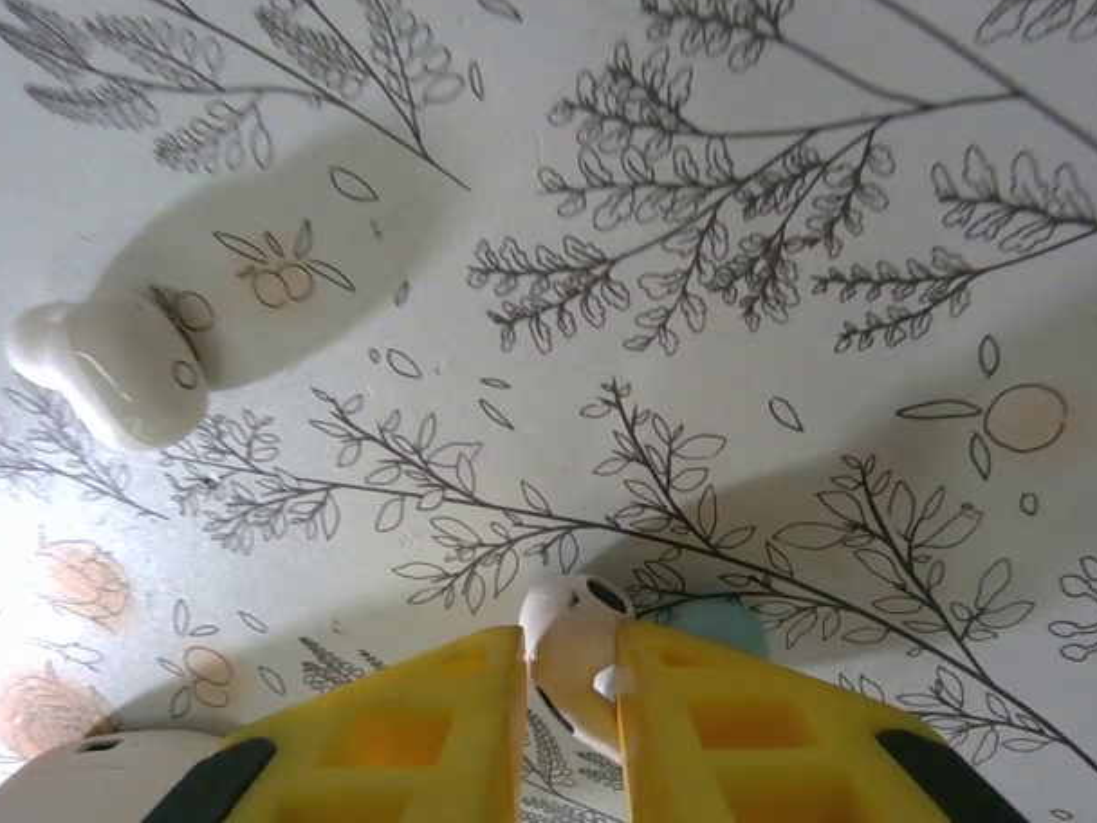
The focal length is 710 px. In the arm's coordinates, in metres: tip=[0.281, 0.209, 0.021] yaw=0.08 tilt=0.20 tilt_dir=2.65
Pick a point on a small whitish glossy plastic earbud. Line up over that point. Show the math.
Small whitish glossy plastic earbud: at (569, 665)
Going straight down, the gripper lands at: (571, 657)
Offset right in the picture ≈ 0.000 m
Offset up in the picture ≈ 0.001 m
Picture right, in the arm's axes = (cos(yaw), sin(yaw)) = (cos(0.08), sin(0.08)) = (0.997, 0.080)
Picture up, in the arm's axes = (-sin(yaw), cos(yaw)) = (-0.080, 0.997)
Move = offset right × picture right + offset up × picture up = 0.000 × (0.997, 0.080) + 0.001 × (-0.080, 0.997) = (0.000, 0.001) m
Goal = tip + move = (0.281, 0.209) + (0.000, 0.001) = (0.281, 0.210) m
Distance to move = √(0.000² + 0.001²) = 0.001 m
Lined up to begin with (within 0.02 m)? 0.001 < 0.02, so yes
